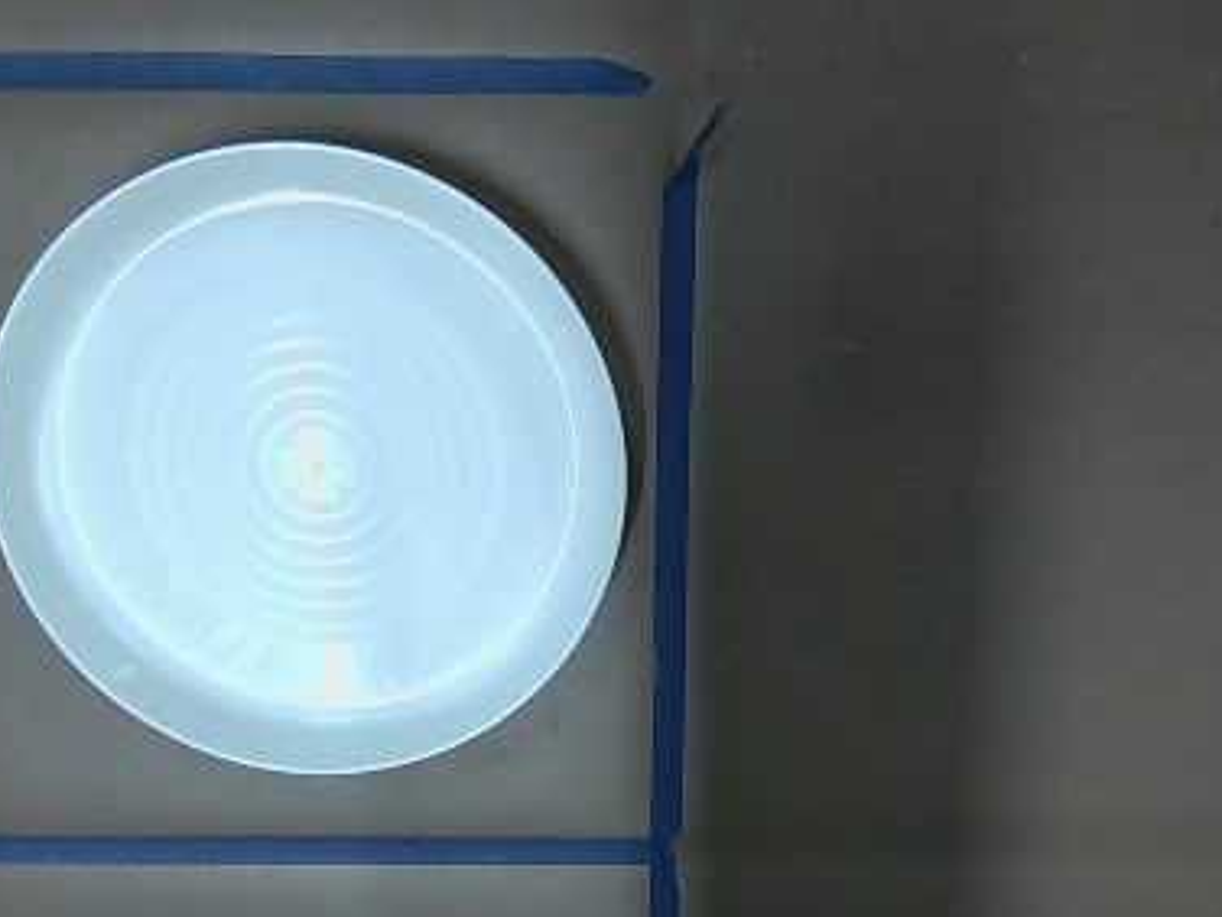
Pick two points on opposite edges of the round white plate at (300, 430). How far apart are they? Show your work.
True size ≈ 18.2 cm
Edges: (303, 144), (303, 769)
Size in pixels = 769 - 144 = 625 px
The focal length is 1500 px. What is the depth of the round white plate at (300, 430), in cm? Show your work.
Distance from the camera = focal length · true size / size in pixels = 1500 · 18.2 / 625 = 43.7 cm
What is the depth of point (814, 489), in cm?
44.5
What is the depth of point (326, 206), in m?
0.41
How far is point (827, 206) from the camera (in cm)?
42.1
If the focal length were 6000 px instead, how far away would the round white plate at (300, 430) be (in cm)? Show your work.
Distance from the camera = focal length · true size / size in pixels = 6000 · 18.2 / 625 = 174.7 cm
